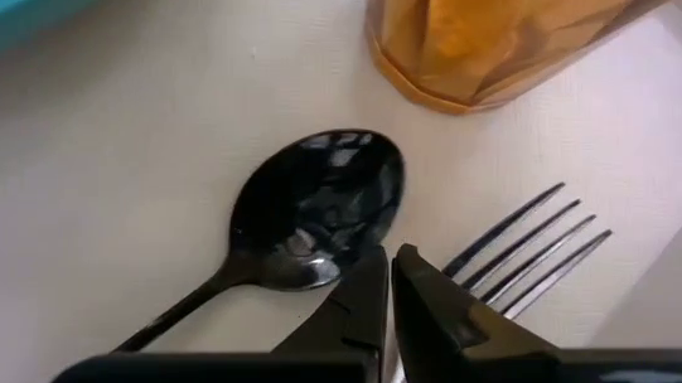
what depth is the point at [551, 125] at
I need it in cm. 14.1 cm
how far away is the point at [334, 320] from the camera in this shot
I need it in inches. 2.6 in
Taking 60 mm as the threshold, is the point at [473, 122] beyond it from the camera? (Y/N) Y
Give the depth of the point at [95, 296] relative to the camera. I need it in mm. 113 mm
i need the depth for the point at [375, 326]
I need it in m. 0.064 m
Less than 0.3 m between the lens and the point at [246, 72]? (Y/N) Y
